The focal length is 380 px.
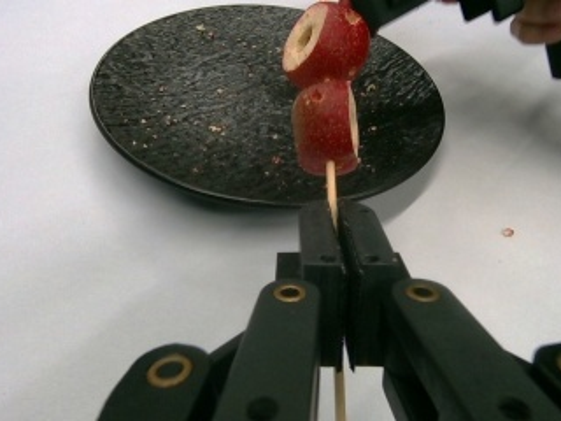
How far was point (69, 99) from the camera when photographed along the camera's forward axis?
242 millimetres

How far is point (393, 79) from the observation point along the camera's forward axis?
0.840ft

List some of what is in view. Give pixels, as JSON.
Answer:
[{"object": "wooden skewer", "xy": [330, 185]}]

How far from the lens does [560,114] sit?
0.905 feet

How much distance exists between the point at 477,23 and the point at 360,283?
40.4cm

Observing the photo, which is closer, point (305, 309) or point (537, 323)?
point (305, 309)

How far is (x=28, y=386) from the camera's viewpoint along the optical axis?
0.443 ft

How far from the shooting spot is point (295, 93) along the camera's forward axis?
0.249 meters

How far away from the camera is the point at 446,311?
2.50 inches

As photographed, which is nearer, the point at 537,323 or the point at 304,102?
the point at 304,102

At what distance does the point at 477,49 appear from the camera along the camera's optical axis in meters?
0.335

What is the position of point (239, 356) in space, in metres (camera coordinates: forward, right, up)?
(0.056, -0.006, -0.021)

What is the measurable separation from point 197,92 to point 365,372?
18.6 centimetres

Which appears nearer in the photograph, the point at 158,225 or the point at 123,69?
the point at 158,225

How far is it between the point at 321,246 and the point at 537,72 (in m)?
0.339

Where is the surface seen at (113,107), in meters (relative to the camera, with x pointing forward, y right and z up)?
(0.204, -0.088, 0.054)

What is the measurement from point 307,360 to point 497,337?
0.463ft

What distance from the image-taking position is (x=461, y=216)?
0.202m
